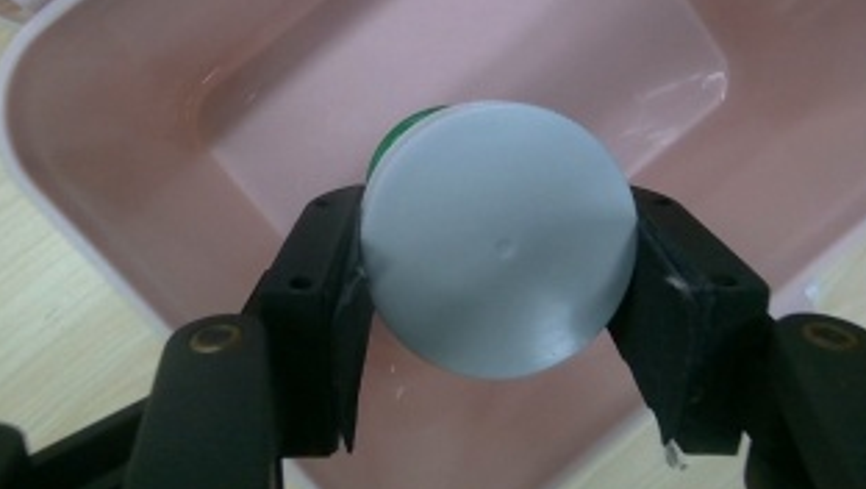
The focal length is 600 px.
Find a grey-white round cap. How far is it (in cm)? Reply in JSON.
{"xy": [495, 240], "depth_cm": 8.4}
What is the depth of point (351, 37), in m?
0.254
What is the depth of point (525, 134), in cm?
8.3
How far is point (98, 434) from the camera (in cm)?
6.5
